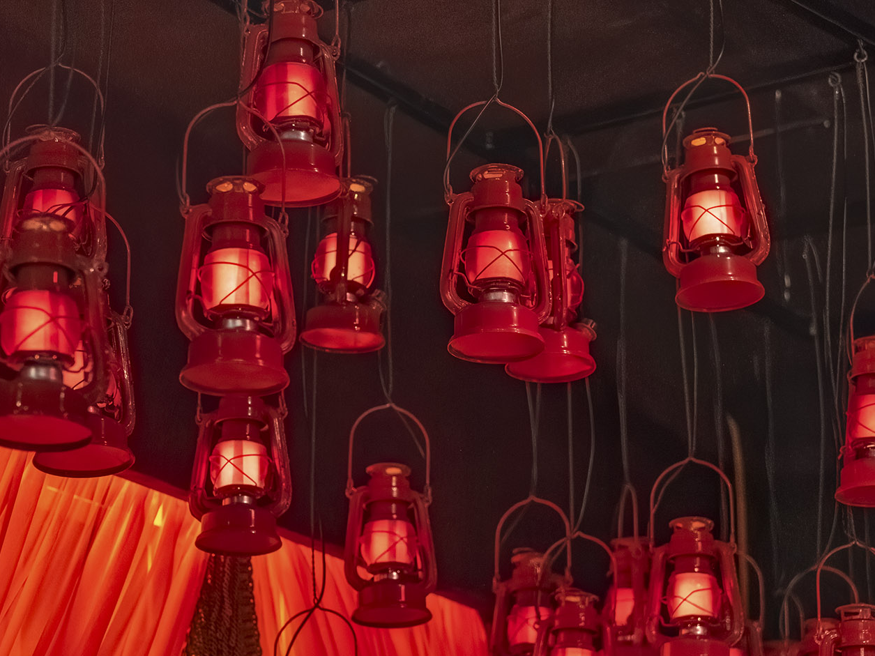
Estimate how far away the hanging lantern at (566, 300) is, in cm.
313.7
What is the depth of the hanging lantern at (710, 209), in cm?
310.4
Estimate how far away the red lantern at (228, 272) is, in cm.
276.8
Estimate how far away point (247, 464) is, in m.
3.268
